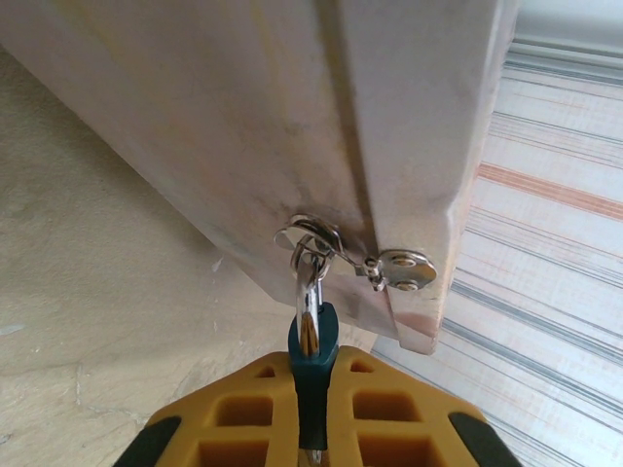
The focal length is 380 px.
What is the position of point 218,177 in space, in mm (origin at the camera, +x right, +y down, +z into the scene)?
(-21, -12, 88)

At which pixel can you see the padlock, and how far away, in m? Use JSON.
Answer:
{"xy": [312, 394], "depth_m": 0.078}

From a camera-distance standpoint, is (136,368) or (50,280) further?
(136,368)

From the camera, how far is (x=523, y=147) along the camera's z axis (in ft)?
2.323

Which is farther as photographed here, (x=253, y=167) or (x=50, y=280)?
(x=50, y=280)

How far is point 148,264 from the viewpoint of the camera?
163mm

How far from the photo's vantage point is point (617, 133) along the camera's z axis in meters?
0.654

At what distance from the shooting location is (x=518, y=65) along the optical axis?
2.421 ft

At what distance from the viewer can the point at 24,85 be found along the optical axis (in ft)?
0.333

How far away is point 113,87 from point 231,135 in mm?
26

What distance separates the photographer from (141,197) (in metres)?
0.147

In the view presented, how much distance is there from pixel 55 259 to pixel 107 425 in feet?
0.325

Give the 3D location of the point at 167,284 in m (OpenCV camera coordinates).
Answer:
(-0.065, 0.025, 0.178)

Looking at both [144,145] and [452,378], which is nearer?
[144,145]

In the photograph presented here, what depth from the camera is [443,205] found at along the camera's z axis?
0.062 metres

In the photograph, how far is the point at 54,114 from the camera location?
11.0 centimetres

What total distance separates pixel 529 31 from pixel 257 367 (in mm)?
901

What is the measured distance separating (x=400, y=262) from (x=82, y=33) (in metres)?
0.072
